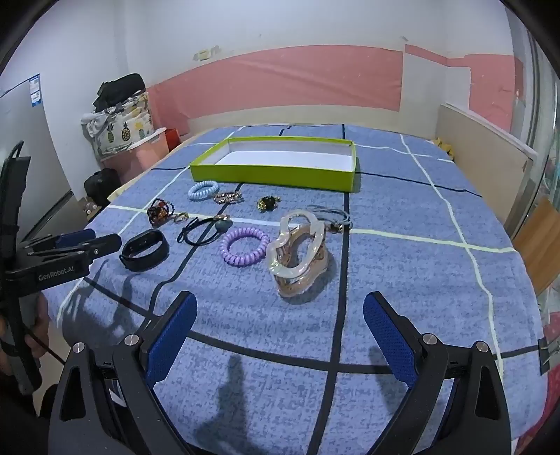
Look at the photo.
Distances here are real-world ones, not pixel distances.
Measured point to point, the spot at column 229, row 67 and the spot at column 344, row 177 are 159 cm apart.
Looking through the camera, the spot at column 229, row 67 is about 124 cm away.
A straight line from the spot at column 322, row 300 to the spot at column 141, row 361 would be 14 cm long.
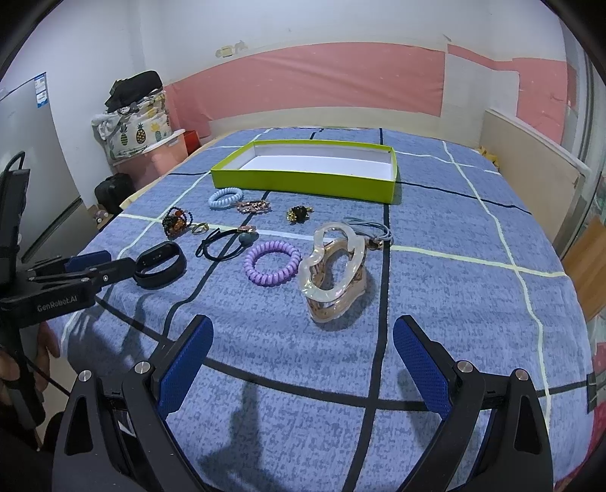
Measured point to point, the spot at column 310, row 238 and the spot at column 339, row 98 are 142 cm apart.
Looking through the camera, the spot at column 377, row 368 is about 14 cm away.
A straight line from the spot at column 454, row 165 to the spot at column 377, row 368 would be 45 cm long.
